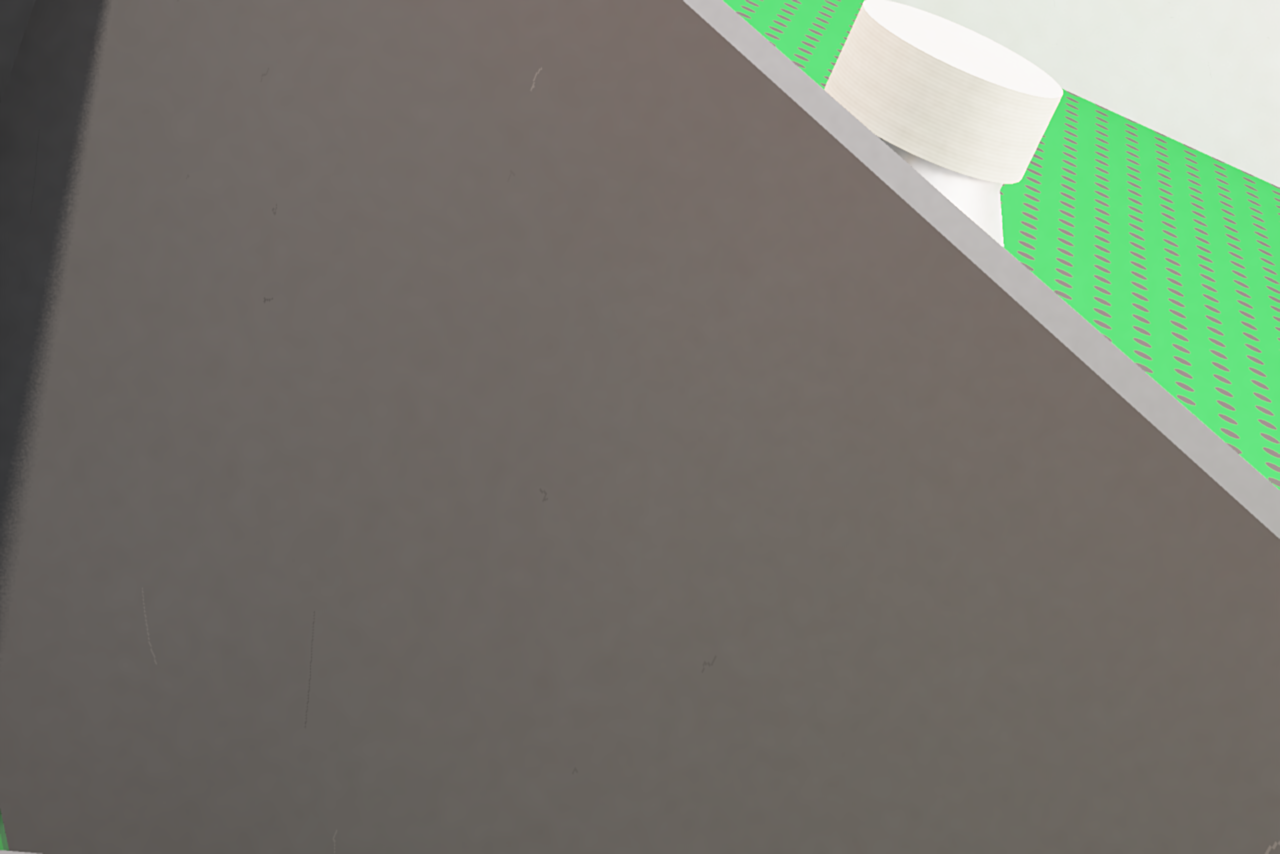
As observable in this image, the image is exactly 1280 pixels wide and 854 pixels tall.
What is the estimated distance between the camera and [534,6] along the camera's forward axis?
0.857ft

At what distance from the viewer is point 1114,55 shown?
120.6 cm

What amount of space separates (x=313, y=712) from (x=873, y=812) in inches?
3.59

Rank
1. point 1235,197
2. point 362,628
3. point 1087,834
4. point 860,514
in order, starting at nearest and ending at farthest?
point 1087,834 < point 860,514 < point 362,628 < point 1235,197

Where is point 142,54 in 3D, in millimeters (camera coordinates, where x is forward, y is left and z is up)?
(344, 62, 46)

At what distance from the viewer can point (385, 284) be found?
0.278 meters

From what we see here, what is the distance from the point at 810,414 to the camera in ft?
0.701

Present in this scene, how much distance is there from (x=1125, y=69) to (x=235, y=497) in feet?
3.138

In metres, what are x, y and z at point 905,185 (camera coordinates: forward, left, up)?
(0.212, -0.020, 0.019)

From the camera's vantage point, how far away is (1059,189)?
3.390 feet

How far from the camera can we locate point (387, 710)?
26.3cm

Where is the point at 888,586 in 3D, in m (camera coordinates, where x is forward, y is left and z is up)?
(0.202, -0.018, -0.012)

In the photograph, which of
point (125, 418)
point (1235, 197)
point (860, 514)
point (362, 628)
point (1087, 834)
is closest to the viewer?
point (1087, 834)

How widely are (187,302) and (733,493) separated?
0.384 ft

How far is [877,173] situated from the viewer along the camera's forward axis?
212 millimetres

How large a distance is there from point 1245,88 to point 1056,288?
34.1 centimetres

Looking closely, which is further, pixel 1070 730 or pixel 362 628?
pixel 362 628

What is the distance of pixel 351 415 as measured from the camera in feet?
0.917

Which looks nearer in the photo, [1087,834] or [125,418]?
[1087,834]

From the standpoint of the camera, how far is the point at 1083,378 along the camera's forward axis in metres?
0.188

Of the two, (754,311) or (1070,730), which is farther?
(754,311)

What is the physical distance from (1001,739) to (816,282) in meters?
0.044

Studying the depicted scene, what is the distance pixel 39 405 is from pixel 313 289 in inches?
3.01
